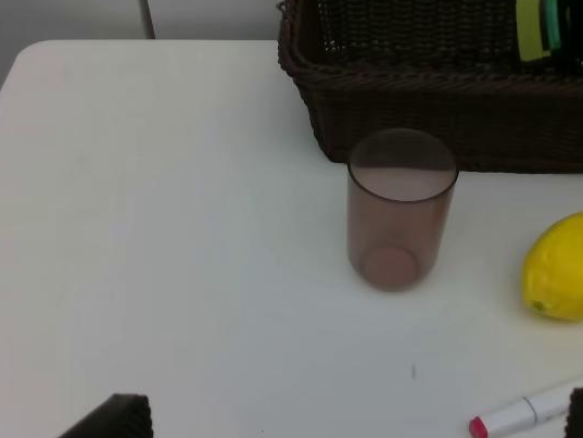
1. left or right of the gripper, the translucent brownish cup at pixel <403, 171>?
For the translucent brownish cup at pixel <403, 171>, it's right.
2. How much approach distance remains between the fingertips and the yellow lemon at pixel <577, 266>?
Looks like 10.5 in.
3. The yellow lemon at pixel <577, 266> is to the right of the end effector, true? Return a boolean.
True
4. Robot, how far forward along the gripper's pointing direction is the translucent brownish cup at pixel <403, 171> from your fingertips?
Estimated 11.1 in.
